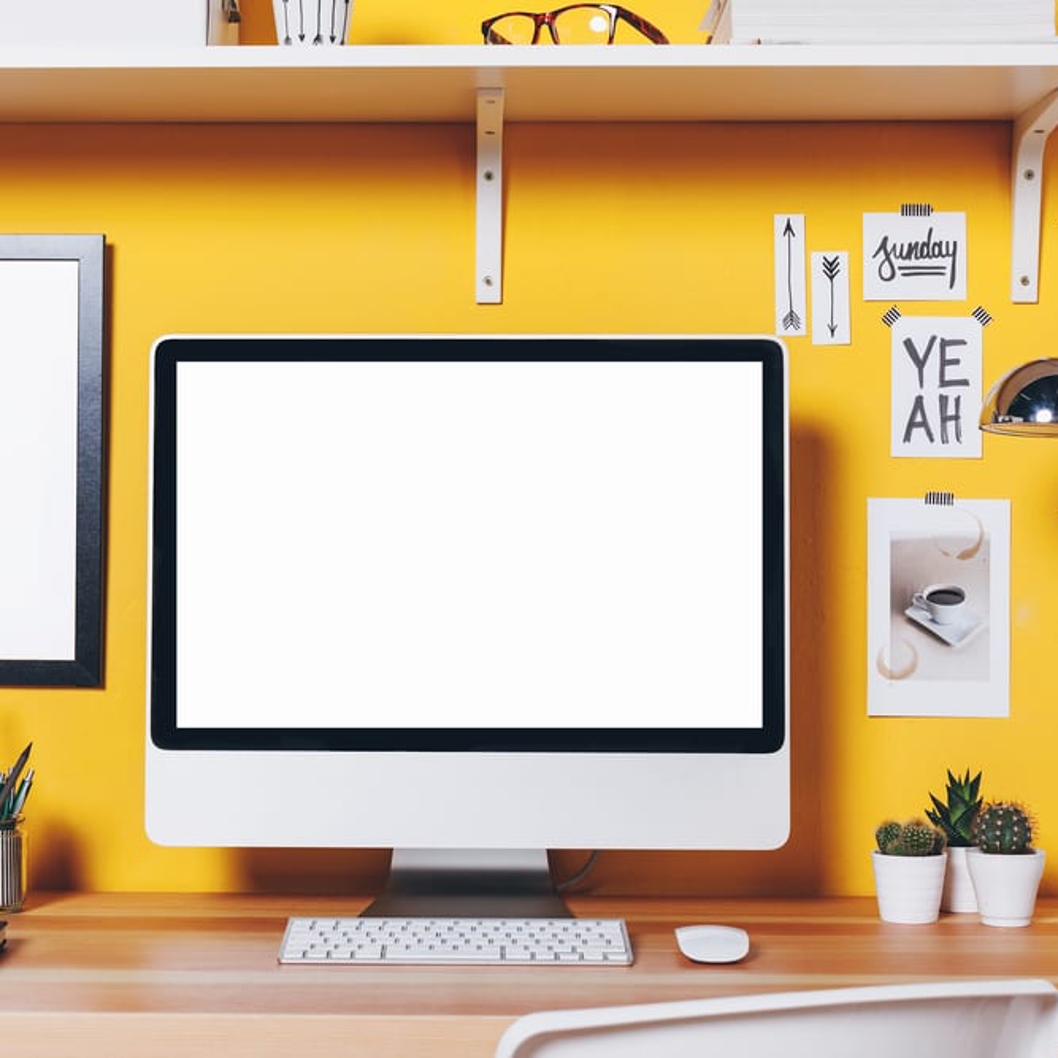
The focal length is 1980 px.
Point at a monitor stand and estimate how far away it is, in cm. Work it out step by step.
Position in the image: (468, 885)
Endpoints: (386, 885), (554, 885)
Size in pixels = 554 - 386 = 168 px
True size ~ 14.9 cm
Depth = focal length * true size / size in pixels = 1980 * 14.9 / 168 = 175.6 cm
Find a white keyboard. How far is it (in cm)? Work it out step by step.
Position in the image: (457, 943)
Endpoints: (283, 939), (632, 949)
Size in pixels = sqrt((632 - 283)**2 + (949 - 939)**2) = 349 px
True size ~ 28.3 cm
Depth = focal length * true size / size in pixels = 1980 * 28.3 / 349 = 160.6 cm
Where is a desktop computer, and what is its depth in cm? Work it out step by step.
Position in the image: (465, 601)
Endpoints: (151, 601), (784, 601)
Size in pixels = 784 - 151 = 633 px
True size ~ 54.5 cm
Depth = focal length * true size / size in pixels = 1980 * 54.5 / 633 = 170.5 cm
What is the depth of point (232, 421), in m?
1.721
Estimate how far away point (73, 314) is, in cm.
191.3
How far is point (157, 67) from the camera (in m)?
1.741
